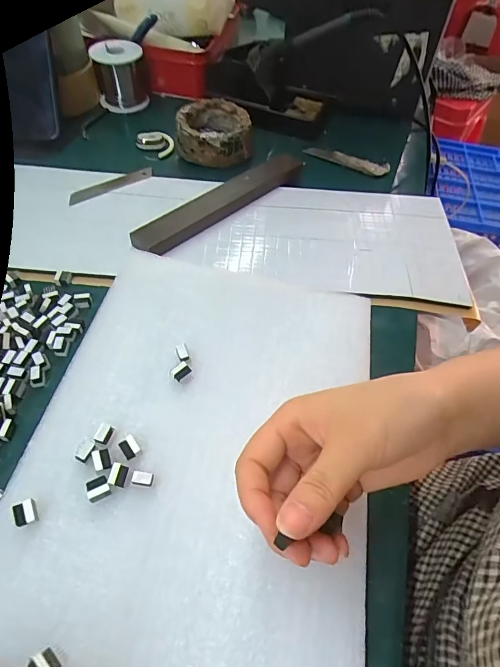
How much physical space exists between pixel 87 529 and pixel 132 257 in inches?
8.67

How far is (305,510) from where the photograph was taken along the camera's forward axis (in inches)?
7.15

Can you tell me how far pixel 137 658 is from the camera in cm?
20.6

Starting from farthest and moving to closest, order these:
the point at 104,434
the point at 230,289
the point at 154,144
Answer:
the point at 154,144 > the point at 230,289 > the point at 104,434

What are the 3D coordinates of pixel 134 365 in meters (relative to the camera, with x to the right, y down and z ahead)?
(-0.082, 0.023, 0.296)

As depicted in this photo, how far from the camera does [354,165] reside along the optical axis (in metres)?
0.49

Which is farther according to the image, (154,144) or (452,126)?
(452,126)

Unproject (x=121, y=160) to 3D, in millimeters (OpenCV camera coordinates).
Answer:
(-160, -215, 519)

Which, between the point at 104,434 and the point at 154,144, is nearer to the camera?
the point at 104,434

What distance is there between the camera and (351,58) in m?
0.51

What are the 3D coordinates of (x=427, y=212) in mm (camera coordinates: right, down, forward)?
(186, -127, 436)

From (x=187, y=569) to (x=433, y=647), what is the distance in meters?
0.17

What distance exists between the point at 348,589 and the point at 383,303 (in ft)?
0.74

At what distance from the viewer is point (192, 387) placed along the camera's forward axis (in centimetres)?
29.2

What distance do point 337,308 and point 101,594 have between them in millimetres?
254

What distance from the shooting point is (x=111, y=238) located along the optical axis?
394 millimetres

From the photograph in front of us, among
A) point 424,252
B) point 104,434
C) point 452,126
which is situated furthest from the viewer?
point 452,126

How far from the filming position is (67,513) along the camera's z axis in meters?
0.24

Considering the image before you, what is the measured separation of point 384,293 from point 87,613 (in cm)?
30.9

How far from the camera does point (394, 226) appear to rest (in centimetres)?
41.9

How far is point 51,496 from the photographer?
24.1cm

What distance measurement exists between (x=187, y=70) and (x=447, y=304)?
0.44 meters

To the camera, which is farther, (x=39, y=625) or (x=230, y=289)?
(x=230, y=289)
